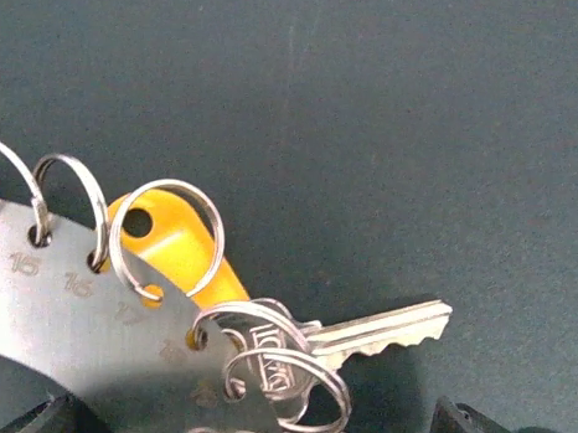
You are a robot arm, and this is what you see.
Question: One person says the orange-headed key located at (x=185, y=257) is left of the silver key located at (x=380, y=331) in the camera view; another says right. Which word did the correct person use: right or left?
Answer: left

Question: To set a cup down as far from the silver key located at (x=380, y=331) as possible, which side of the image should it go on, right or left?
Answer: left

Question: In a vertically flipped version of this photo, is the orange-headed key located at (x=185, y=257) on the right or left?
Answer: left

